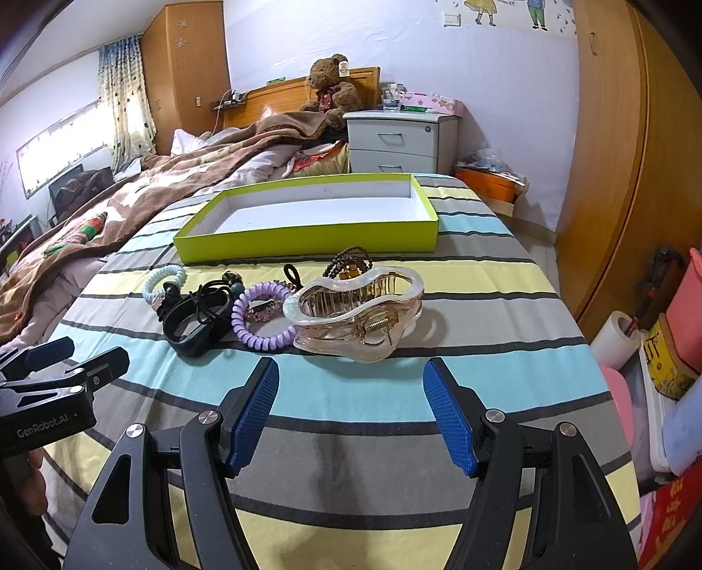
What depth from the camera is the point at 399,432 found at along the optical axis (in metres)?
0.127

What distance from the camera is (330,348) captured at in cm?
15.4

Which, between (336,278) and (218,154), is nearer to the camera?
(336,278)

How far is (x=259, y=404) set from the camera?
0.291 ft

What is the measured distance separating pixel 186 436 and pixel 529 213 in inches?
62.32

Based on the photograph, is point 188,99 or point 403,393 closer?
point 403,393

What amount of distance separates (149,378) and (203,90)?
96.62 inches

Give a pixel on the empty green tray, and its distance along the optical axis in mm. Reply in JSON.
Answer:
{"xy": [307, 244], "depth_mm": 250}

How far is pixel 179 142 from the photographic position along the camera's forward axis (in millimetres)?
1538

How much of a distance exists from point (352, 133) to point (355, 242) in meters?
0.973

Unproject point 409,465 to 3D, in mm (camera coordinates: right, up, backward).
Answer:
(30, -85, -113)

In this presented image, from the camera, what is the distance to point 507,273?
0.711ft

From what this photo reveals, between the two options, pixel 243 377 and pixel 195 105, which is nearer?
pixel 243 377

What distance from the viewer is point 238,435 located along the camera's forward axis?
6.8 centimetres

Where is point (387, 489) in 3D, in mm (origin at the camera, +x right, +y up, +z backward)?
(18, -94, -104)

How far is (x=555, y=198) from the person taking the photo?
1.037m

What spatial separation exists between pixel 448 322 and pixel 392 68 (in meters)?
1.555

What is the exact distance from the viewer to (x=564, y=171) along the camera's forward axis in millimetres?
924
